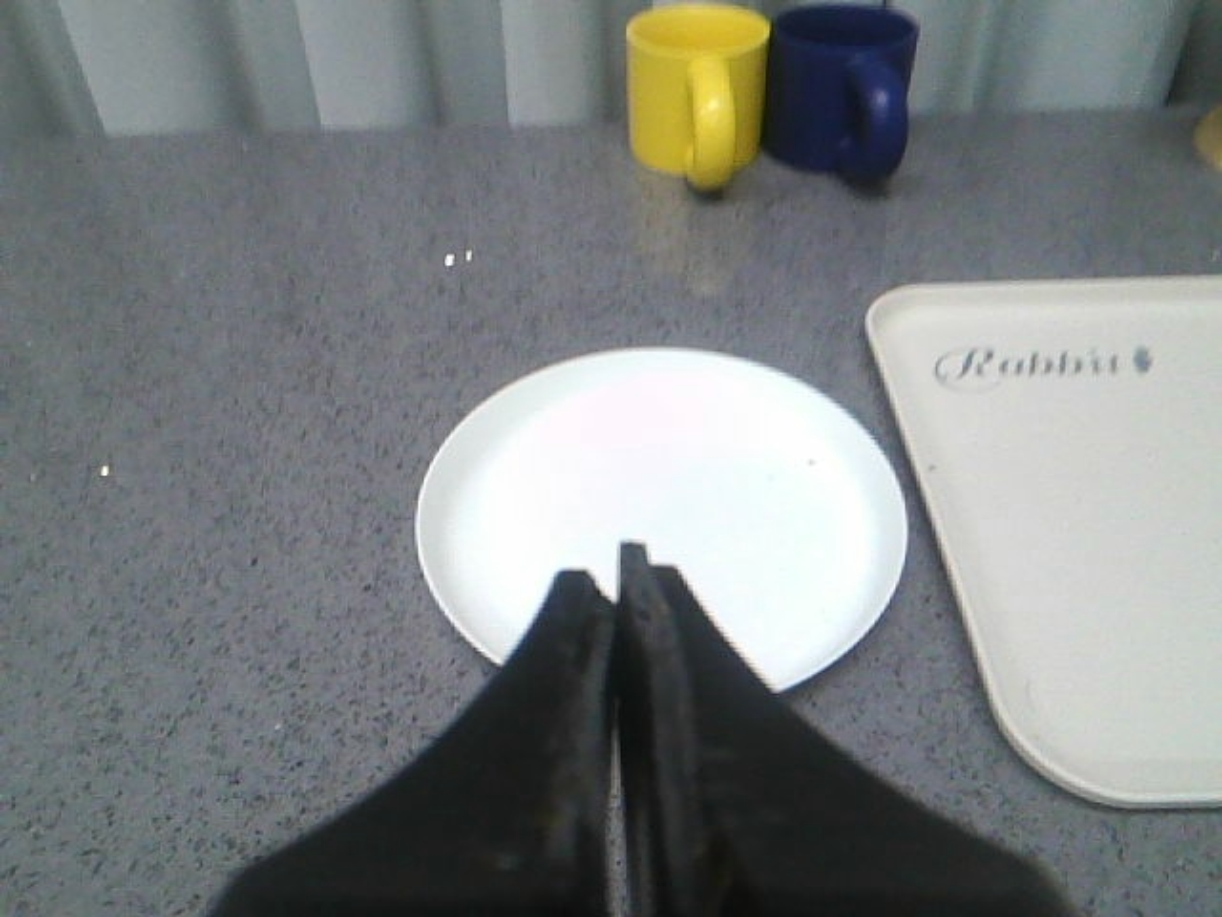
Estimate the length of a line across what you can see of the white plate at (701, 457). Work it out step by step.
Real size ≈ 18.5 cm
Edge pixels: (423, 489), (906, 536)
Size in the image = √((906 - 423)² + (536 - 489)²) = 485 px
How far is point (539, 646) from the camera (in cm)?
9.8
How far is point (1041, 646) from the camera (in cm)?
32.6
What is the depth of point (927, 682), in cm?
31.8
